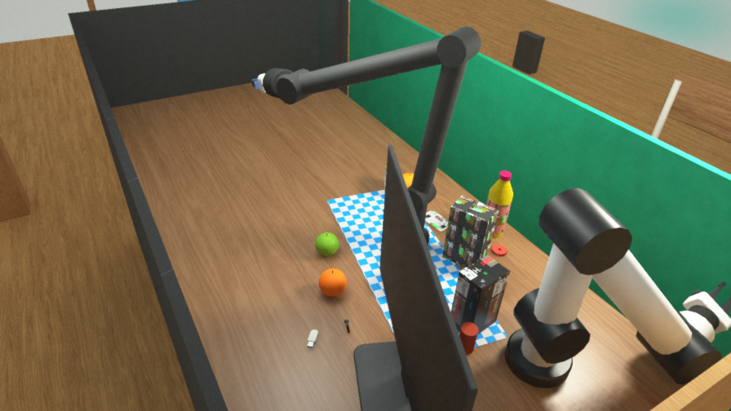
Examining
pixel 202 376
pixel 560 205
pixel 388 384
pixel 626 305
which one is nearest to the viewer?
pixel 202 376

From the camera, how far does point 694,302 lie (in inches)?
42.35

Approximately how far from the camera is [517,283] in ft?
4.130

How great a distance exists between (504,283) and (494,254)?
0.904 feet

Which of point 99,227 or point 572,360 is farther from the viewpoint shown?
point 99,227

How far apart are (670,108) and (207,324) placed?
6.289 ft

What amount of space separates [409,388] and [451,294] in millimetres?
371

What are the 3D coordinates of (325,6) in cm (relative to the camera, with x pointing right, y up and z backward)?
(-18.6, 92.0, -231.0)

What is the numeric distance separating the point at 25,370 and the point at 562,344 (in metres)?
1.783

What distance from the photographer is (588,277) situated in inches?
34.38

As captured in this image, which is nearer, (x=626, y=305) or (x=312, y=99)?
(x=626, y=305)

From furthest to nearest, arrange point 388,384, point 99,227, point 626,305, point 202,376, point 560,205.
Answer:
point 99,227 → point 388,384 → point 626,305 → point 560,205 → point 202,376

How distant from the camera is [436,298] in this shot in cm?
67.6

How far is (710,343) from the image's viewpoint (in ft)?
3.205

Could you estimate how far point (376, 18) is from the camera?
2095 mm

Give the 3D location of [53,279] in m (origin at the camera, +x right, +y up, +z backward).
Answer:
(-1.311, -0.310, -2.103)

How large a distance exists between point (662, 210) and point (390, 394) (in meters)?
0.801

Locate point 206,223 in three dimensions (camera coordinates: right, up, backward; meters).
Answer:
(-0.448, -0.052, -1.405)

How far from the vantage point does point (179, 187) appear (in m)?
1.543

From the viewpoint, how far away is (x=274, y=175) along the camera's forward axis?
1612 millimetres

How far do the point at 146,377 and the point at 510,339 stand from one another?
1.306 metres

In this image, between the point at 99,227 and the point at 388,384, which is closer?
the point at 388,384

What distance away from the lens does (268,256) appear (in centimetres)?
130.7
